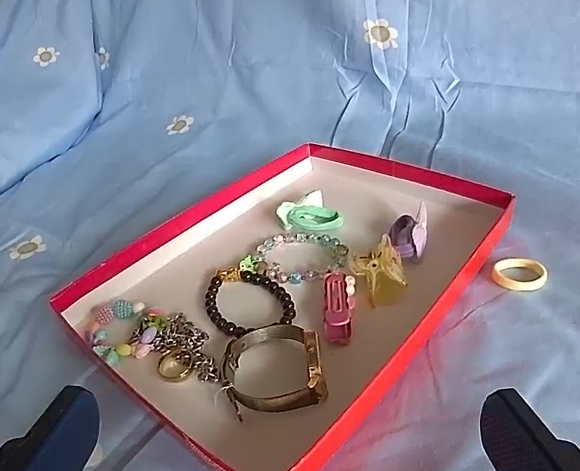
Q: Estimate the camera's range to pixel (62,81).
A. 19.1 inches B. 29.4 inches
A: B
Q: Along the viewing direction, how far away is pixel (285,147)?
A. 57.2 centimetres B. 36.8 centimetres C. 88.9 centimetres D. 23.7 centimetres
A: A
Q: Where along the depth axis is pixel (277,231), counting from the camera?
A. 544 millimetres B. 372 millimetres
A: B
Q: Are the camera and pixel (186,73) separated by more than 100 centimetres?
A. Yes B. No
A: B
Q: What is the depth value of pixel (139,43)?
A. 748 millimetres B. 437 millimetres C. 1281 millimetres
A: A
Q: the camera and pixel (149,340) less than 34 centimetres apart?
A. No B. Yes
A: B
